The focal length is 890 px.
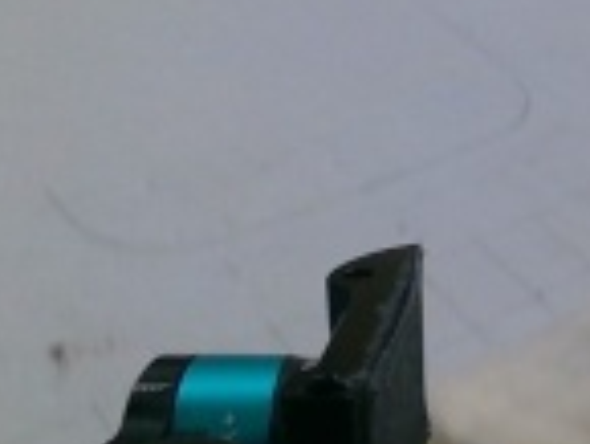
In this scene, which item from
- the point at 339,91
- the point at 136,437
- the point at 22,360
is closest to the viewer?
the point at 136,437

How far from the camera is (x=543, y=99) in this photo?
27.8cm

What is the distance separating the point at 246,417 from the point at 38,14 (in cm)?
25.6

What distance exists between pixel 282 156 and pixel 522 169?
0.221ft

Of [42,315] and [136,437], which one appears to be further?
[42,315]

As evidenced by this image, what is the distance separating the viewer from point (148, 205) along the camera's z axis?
237 mm

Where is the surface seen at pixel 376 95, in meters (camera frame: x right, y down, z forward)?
(0.026, -0.039, 0.277)

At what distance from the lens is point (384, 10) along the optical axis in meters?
0.32

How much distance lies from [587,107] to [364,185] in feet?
0.28

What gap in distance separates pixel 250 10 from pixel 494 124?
0.10 metres

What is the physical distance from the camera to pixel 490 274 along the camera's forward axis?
0.21 metres

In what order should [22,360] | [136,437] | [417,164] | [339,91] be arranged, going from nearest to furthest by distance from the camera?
[136,437] → [22,360] → [417,164] → [339,91]

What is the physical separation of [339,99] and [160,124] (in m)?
0.05

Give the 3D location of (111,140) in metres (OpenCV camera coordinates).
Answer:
(-0.047, -0.022, 0.258)

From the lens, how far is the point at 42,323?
0.21 m

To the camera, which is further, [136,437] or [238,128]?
[238,128]

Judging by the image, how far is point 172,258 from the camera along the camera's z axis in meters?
0.22

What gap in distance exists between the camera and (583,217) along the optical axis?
0.23 m

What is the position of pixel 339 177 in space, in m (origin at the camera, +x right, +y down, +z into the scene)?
(0.013, -0.012, 0.246)

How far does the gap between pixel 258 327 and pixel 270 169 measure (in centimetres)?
5.8

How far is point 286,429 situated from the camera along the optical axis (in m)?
0.07

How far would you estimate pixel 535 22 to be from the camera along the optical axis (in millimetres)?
317
